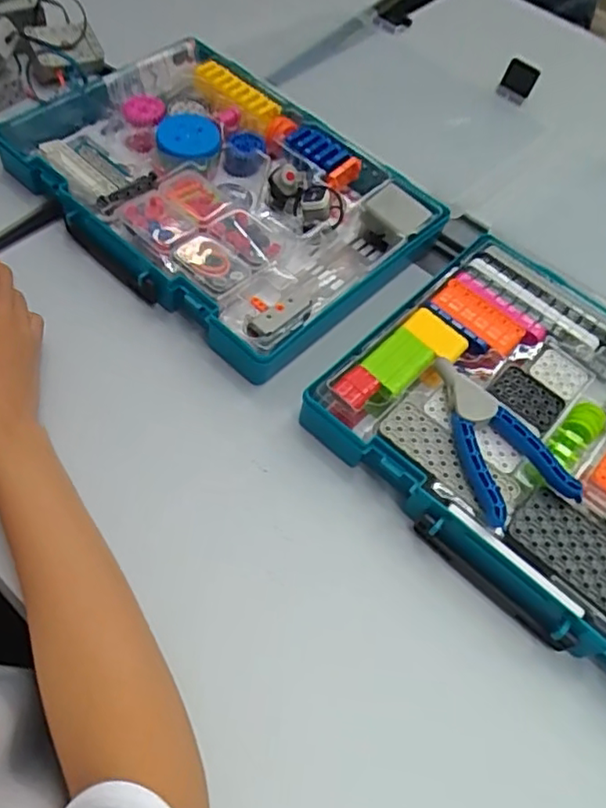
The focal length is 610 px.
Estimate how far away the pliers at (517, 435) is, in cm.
44.3
